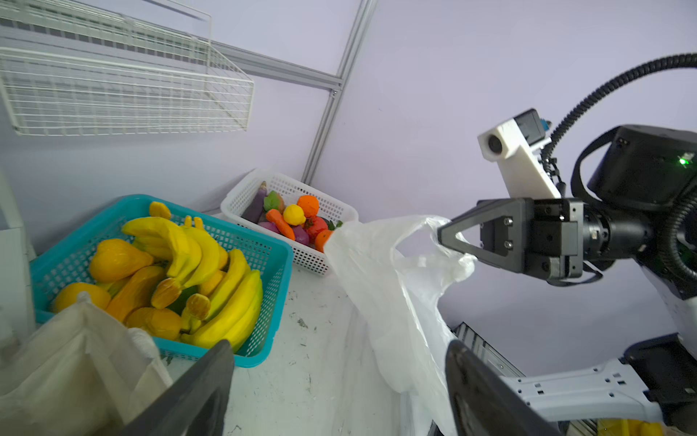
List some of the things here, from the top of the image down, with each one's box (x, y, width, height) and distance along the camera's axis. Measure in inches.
- white plastic basket: [221, 169, 137, 107], 25.0 in
- purple eggplant: [241, 181, 26, 42], 26.9 in
- teal plastic basket: [30, 195, 263, 173], 15.0 in
- yellow banana: [149, 202, 23, 18], 18.7 in
- orange carrot: [266, 209, 29, 32], 26.8 in
- yellow banana: [122, 217, 69, 60], 15.9 in
- purple eggplant: [293, 226, 17, 20], 26.4 in
- yellow banana: [183, 227, 37, 60], 16.9 in
- yellow banana: [151, 234, 51, 74], 15.1 in
- yellow banana: [205, 249, 45, 72], 19.2 in
- yellow banana: [184, 270, 77, 78], 15.3 in
- yellow banana: [197, 270, 28, 27], 17.8 in
- yellow banana: [221, 280, 42, 73], 16.7 in
- yellow banana: [186, 294, 25, 26], 15.1 in

